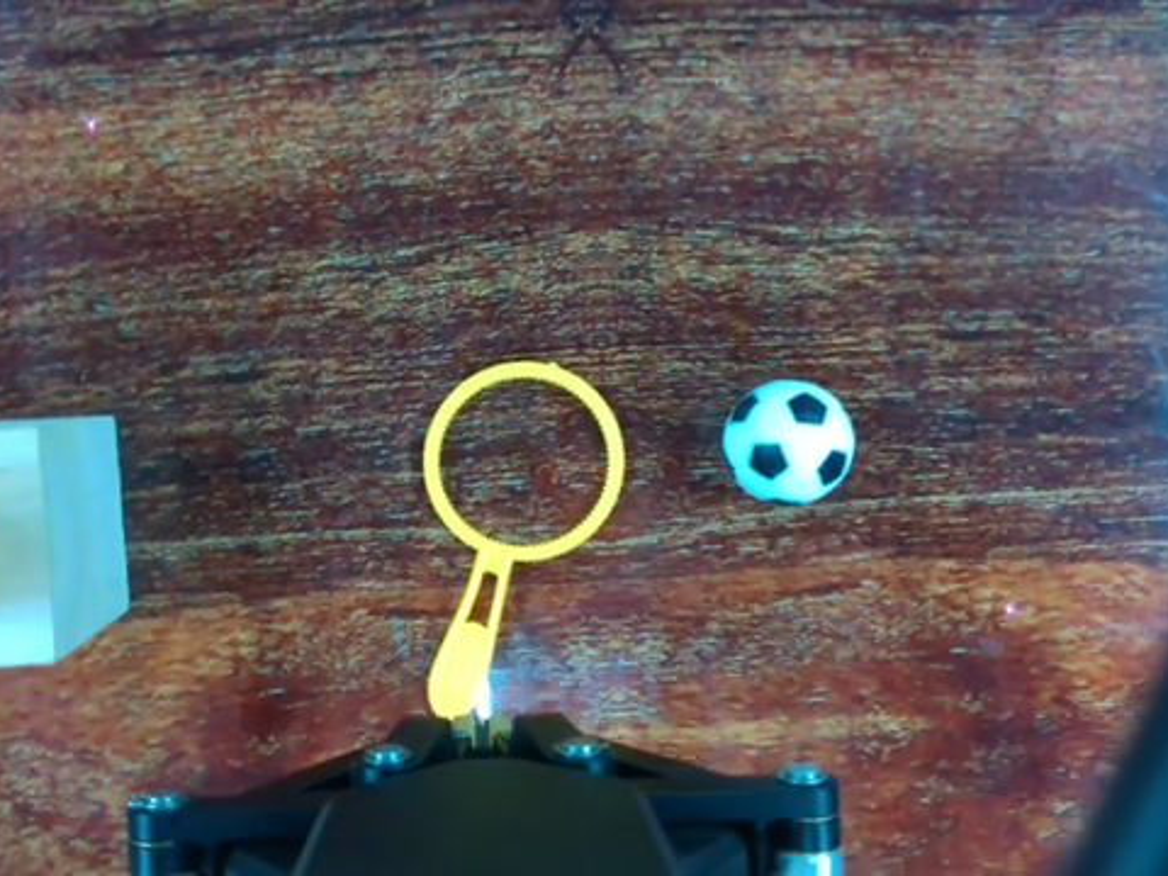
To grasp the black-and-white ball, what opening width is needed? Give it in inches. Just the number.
1.3
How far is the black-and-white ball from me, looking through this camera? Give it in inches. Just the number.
11.3
